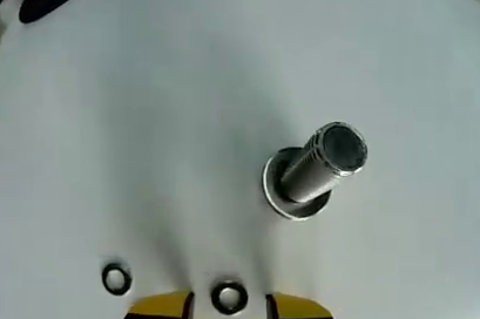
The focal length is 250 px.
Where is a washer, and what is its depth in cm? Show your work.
Location: (228, 296)
Endpoints: (211, 298), (247, 298)
Size in pixels = 247 - 211 = 36 px
Real size ≈ 1.9 cm
Depth = focal length · real size / size in pixels = 250 · 1.9 / 36 = 13.2 cm
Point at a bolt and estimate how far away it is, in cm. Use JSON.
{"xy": [315, 170], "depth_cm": 8.0}
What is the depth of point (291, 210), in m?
0.119
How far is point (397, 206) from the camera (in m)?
0.133
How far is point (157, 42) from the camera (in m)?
0.164
